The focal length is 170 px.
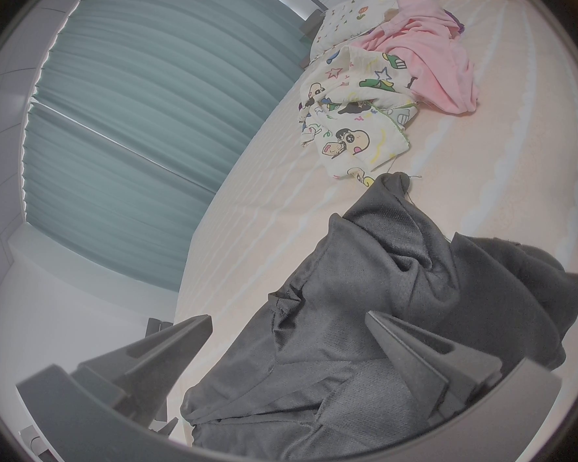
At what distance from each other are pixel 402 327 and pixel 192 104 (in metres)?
1.655

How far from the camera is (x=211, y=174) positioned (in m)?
1.436

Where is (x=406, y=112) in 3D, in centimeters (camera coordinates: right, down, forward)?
(13.6, -13.6, 14.7)

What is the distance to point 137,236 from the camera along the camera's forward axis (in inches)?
60.36

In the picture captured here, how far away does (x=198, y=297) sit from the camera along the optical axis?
52.4 centimetres

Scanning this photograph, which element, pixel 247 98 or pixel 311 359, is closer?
pixel 311 359

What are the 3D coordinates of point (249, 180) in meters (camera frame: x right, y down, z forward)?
(-0.138, -0.181, 0.579)

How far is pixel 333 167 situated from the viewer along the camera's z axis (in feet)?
0.686

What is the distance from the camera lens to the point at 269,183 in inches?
16.12

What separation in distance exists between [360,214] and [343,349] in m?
0.122

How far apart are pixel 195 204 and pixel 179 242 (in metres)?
0.586

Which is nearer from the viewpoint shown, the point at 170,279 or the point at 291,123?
the point at 291,123

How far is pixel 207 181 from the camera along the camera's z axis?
4.795ft

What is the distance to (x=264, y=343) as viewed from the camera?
0.190 m

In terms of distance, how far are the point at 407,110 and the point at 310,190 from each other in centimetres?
17.3

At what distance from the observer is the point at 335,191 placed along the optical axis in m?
0.218

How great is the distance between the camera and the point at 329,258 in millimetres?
171

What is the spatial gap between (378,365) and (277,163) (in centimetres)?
43.6

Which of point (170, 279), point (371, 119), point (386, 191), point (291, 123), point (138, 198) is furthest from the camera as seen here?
point (170, 279)

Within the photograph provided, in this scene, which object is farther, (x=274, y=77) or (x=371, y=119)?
(x=274, y=77)

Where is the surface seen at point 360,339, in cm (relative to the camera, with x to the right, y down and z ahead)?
(5.7, 8.6, 11.5)

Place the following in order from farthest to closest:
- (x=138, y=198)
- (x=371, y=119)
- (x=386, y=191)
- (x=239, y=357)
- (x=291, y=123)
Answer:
(x=138, y=198) > (x=291, y=123) > (x=239, y=357) > (x=371, y=119) > (x=386, y=191)

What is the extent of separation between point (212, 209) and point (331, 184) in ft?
3.336
